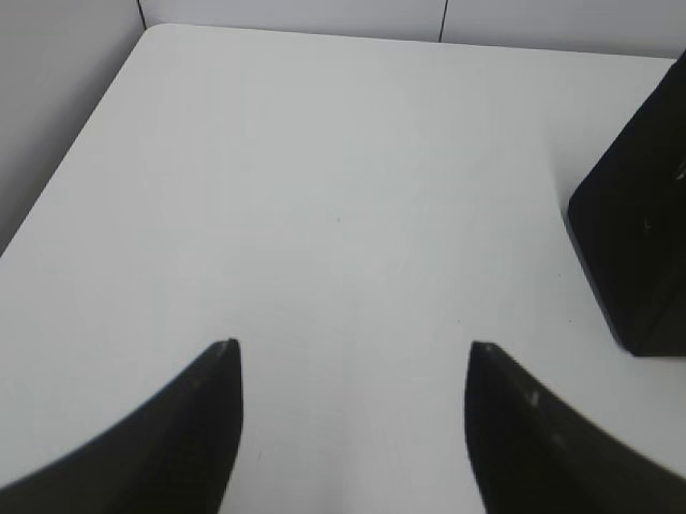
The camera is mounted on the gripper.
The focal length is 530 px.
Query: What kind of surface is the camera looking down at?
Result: It is a plain, smooth white or light grey surface.
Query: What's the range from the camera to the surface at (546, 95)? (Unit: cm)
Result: 61.0 cm
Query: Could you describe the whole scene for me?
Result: A mostly empty white or light grey surface fills the view, with straight edges visible at the top and left. Two dark, blurry gripper fingers reach in from the bottom. On the right, a black angular object is partly cut off by the edge of the photo.
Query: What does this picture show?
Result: It shows a nearly bare pale surface seen from above two dark gripper fingers, with part of a black object at the right edge.
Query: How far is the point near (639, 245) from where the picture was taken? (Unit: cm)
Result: 35.9 cm
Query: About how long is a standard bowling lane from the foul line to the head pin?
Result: It is 60 feet, or about 18.3 metres.
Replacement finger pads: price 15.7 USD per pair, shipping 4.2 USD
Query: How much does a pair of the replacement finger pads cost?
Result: A pair costs 15.7 USD.
